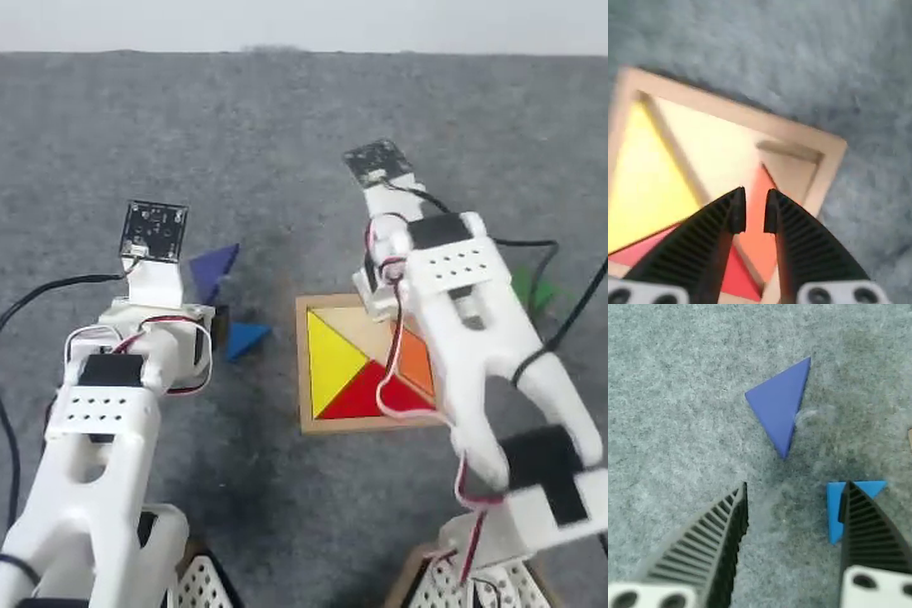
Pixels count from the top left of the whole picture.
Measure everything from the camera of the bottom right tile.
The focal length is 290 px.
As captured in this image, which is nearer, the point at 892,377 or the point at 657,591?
the point at 657,591

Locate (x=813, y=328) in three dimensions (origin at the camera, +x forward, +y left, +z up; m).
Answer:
(0.190, -0.036, 0.085)

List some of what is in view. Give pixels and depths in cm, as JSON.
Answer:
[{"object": "dark blue triangle", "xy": [781, 408], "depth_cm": 17.3}, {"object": "light blue triangle", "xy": [833, 510], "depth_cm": 15.9}]

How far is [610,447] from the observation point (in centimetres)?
18.6

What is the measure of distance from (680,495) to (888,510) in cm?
12.5

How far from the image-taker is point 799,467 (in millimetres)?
173

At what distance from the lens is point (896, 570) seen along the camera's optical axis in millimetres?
76

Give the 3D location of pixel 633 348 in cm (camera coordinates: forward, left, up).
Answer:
(19.8, 8.5, 7.2)

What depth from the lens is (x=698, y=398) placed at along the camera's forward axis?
188mm

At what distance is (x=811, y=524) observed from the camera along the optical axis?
0.546 feet

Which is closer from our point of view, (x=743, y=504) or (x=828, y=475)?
(x=743, y=504)

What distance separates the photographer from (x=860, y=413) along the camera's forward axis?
0.580 feet

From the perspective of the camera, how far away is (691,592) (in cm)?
7.0

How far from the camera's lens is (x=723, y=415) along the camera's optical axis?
0.184 m

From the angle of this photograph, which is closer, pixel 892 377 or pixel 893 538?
pixel 893 538

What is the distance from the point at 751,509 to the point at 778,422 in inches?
2.16

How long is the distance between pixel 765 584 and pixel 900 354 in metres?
0.165

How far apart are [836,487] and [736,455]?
0.063 meters
